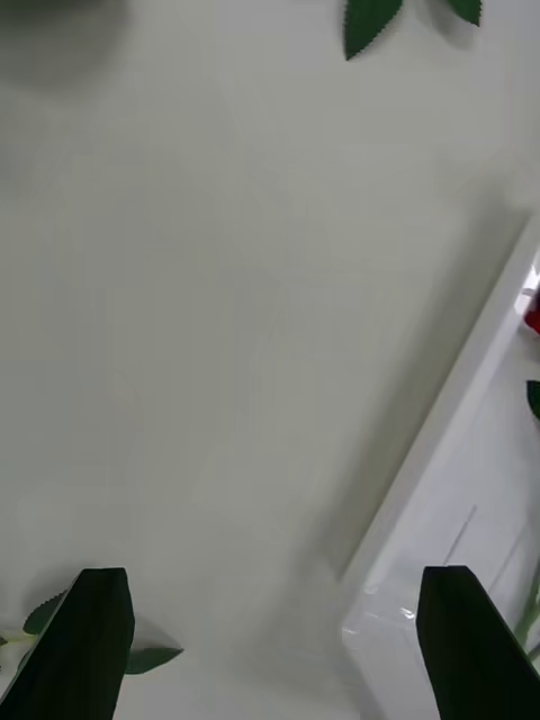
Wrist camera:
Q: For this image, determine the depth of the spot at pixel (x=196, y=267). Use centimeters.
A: 27.8
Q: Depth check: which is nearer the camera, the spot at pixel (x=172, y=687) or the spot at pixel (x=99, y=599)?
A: spot at pixel (x=99, y=599)
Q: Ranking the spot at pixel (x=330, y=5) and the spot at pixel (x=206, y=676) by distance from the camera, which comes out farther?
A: spot at pixel (x=206, y=676)
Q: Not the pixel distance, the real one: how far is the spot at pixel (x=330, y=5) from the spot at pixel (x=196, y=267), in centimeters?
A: 17.8
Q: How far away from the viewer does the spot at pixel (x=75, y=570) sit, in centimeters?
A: 29.6
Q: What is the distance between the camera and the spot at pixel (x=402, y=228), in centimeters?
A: 29.2
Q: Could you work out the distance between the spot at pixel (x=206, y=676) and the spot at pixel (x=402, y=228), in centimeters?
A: 34.6
